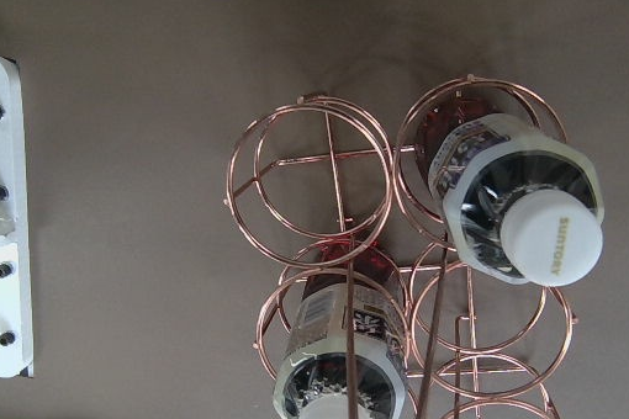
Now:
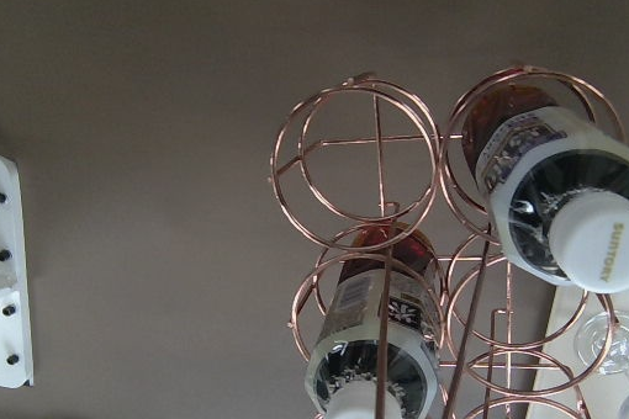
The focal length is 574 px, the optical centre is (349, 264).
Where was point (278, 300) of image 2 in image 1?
hidden
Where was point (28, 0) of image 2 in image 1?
out of view
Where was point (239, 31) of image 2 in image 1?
out of view
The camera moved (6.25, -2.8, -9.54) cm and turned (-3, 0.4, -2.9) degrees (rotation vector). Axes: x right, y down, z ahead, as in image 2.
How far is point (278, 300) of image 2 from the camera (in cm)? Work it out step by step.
In image 1: hidden, so can't triangulate
Estimated depth ≈ 53.4 cm
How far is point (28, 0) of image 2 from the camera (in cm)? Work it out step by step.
In image 1: out of view, so can't triangulate
Estimated depth ≈ 45.6 cm
